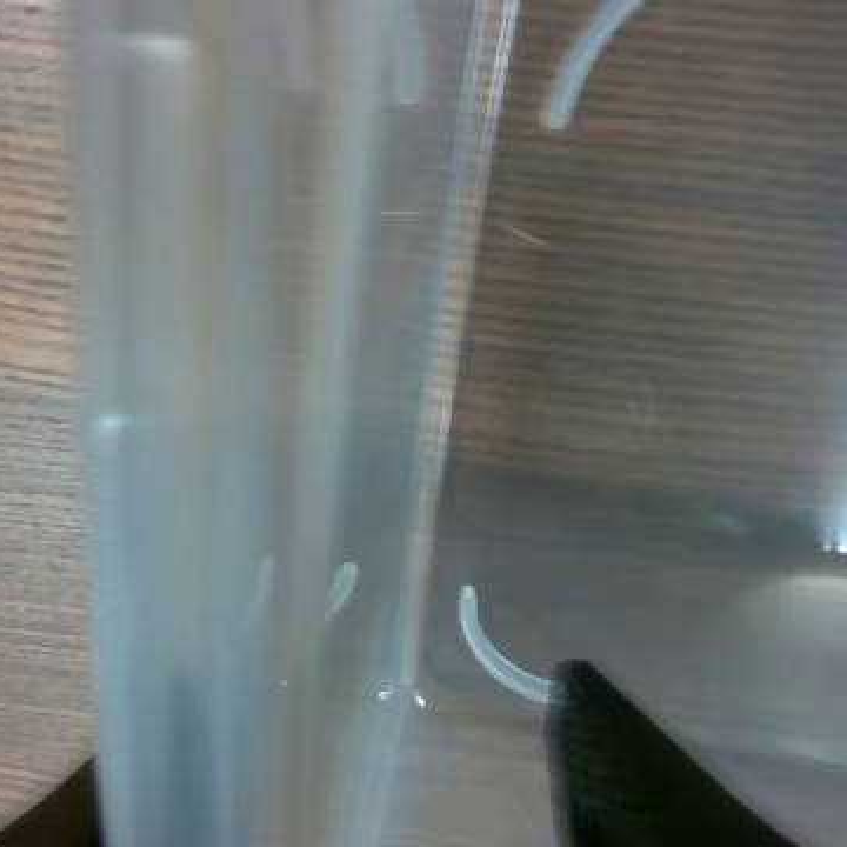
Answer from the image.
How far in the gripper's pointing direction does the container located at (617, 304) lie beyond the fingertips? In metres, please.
0.053

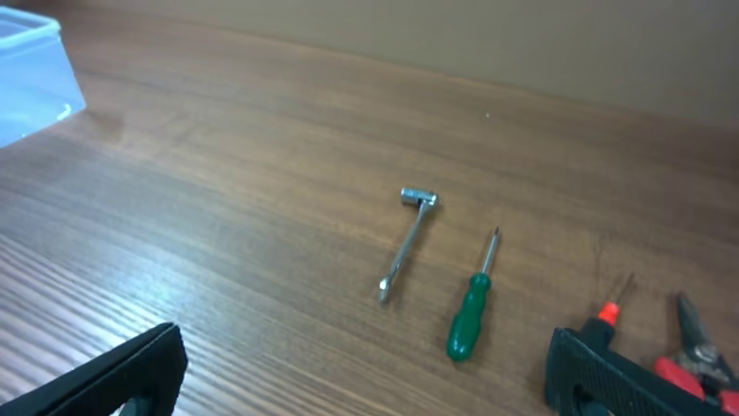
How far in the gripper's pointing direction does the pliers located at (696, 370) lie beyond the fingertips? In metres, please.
0.100

